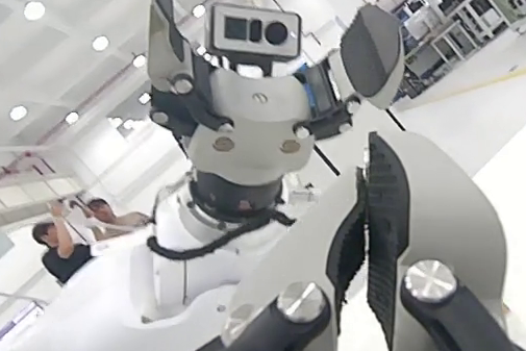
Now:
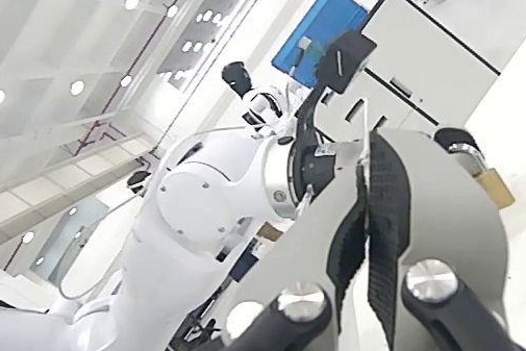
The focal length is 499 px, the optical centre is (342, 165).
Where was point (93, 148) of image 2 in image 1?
[15, 178]
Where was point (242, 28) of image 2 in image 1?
hidden
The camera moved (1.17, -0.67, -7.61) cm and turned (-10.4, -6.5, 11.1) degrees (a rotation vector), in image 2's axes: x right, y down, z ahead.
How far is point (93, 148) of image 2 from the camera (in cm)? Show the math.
Match in image 1: (15, 178)
Lens distortion: too large to triangulate
Estimated depth ≈ 646.7 cm
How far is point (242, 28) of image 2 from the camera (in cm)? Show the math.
Match in image 1: hidden, so can't triangulate
Estimated depth ≈ 634.8 cm
